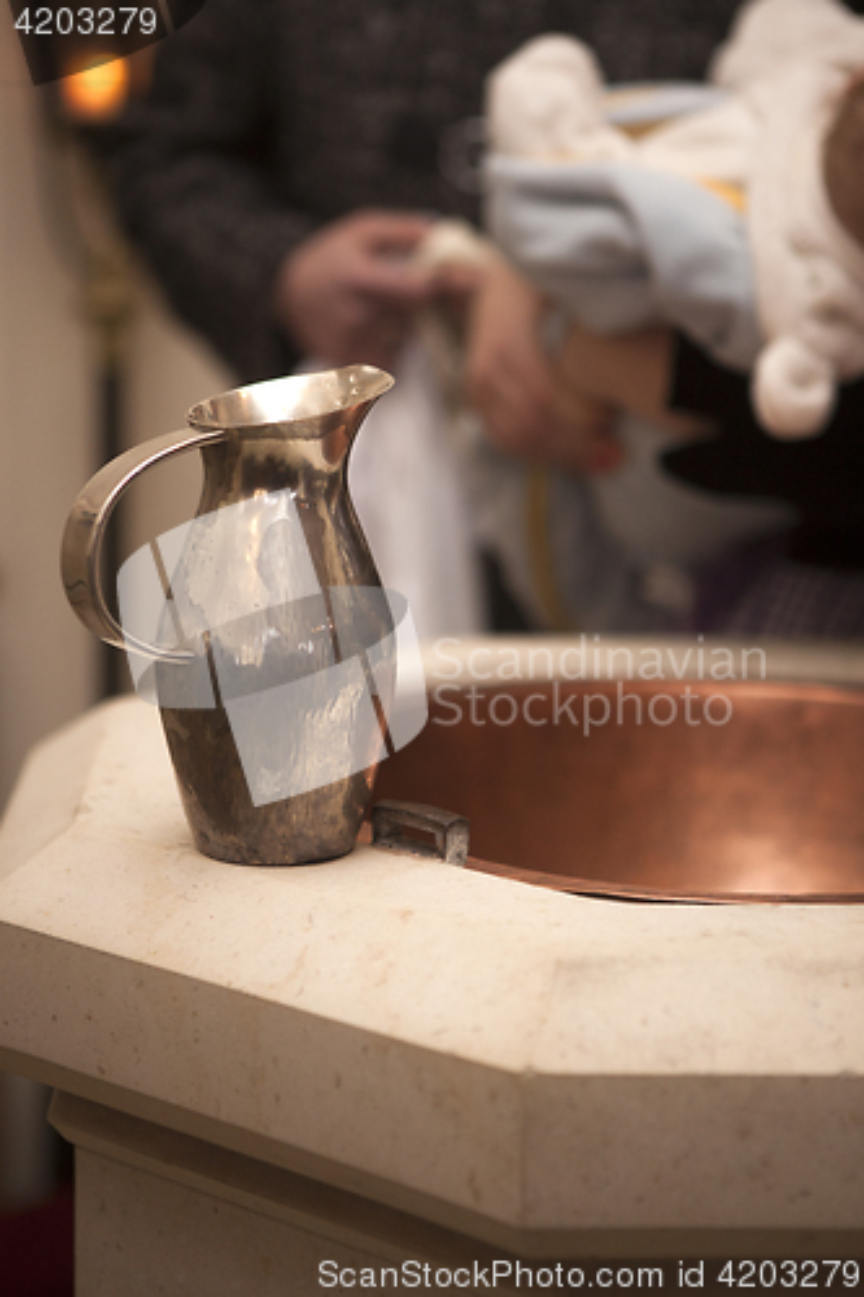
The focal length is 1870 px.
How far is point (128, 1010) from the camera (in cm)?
91.1
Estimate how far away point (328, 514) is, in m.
0.971
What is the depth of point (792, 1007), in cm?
84.1
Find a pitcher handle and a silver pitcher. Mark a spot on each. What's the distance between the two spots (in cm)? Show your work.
Pitcher handle: pixel (94, 530), depth ≈ 91.7 cm
Silver pitcher: pixel (255, 616), depth ≈ 93.9 cm
Difference across the image ≈ 8.7 cm
Depth difference = 93.9 − 91.7 = 2.2 cm
Straight-line distance = √(difference across the image² + depth difference²) = √(8.7² + 2.2²) = 9.0 cm
